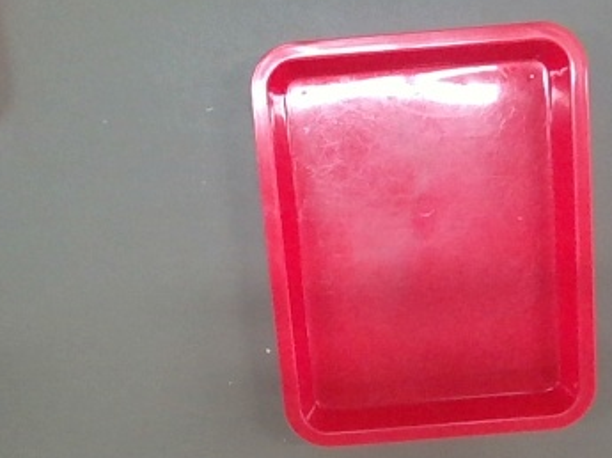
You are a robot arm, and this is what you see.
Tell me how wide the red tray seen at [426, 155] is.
0.264m
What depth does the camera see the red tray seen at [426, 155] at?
0.573m
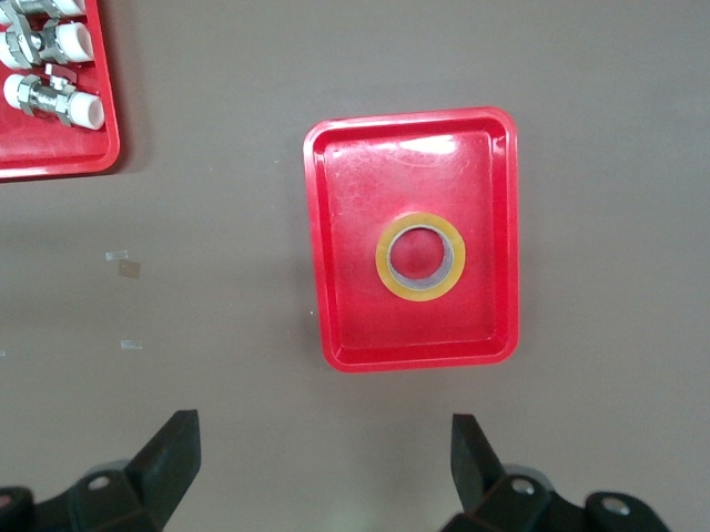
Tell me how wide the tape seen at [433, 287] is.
0.111m
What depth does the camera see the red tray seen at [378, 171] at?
0.563m
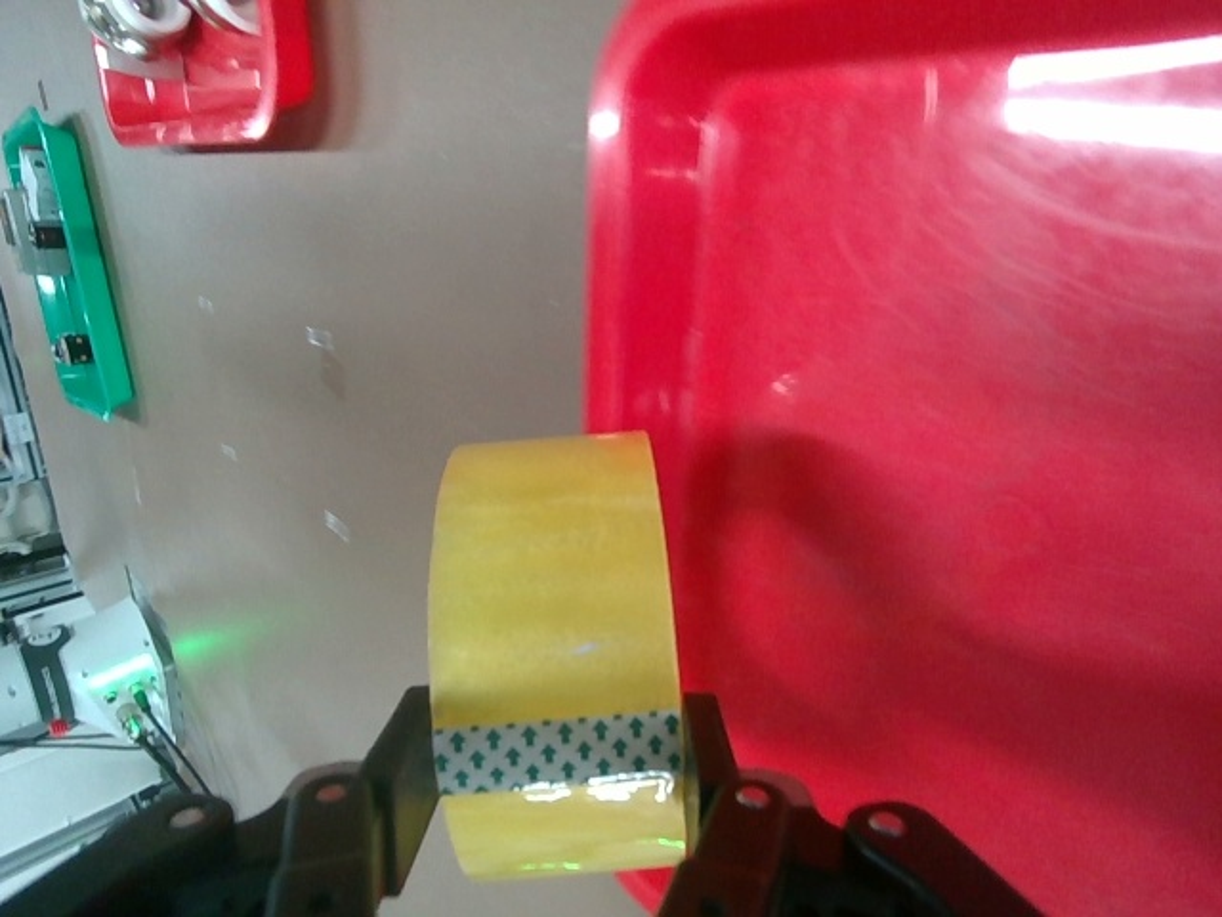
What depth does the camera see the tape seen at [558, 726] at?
0.136m
